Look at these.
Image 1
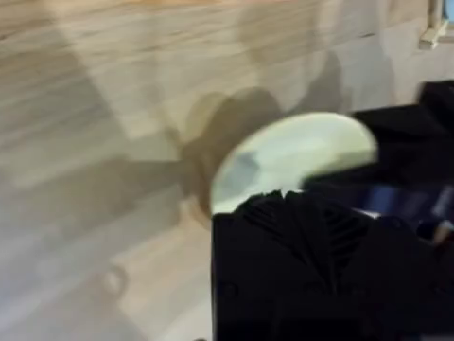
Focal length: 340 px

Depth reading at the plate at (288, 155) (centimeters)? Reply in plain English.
Looks like 22.6 cm.
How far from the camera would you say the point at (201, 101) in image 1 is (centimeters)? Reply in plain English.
About 21.4 cm.
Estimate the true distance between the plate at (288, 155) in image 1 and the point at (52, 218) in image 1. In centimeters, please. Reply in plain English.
I get 14.4 cm.
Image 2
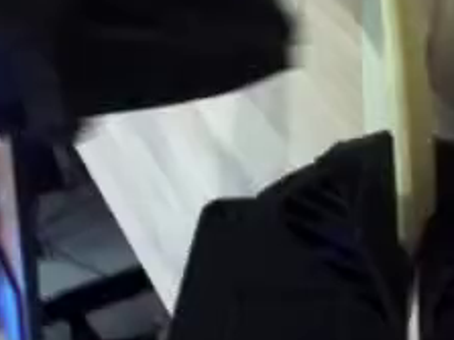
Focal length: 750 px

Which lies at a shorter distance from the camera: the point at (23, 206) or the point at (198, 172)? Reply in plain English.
The point at (198, 172), I think.
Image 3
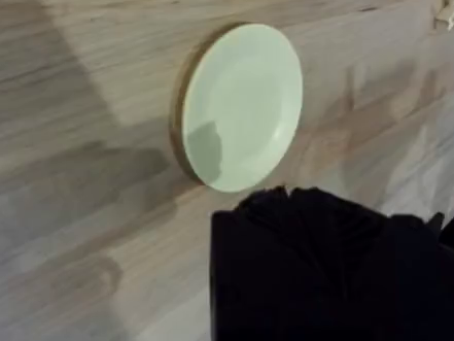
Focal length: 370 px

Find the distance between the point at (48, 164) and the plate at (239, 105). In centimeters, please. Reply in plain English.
My estimate is 12.9 cm.
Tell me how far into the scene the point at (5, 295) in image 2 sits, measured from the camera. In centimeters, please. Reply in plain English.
Approximately 198.5 cm.
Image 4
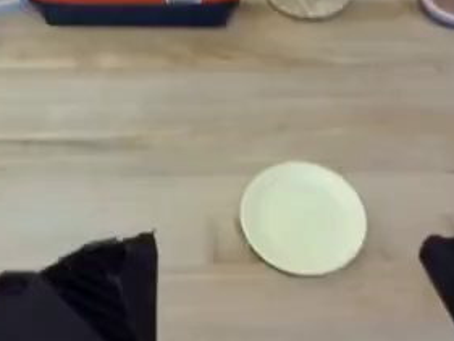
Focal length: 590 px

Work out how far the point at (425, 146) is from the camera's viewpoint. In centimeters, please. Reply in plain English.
I'd estimate 61.3 cm.
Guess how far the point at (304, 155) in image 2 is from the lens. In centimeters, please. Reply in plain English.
I'd estimate 35.6 cm.
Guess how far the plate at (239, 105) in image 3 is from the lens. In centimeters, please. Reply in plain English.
25.5 cm.
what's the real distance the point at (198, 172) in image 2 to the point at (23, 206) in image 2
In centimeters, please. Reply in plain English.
It's about 119.3 cm.
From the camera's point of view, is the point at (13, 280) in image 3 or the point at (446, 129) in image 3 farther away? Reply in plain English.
I think the point at (446, 129) in image 3.
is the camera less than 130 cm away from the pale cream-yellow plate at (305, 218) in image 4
yes
